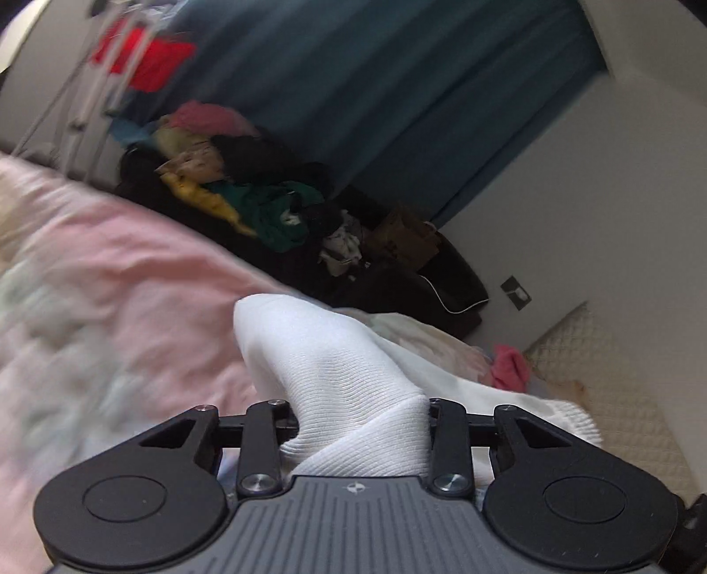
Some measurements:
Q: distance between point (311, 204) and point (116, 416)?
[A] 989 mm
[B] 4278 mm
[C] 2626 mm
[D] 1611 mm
[A]
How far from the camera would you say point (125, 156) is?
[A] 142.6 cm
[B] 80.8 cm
[B]
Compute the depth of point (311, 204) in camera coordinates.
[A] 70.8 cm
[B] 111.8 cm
[B]
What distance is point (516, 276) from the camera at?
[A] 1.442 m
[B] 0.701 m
[A]
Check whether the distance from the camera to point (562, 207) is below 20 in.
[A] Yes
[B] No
[B]
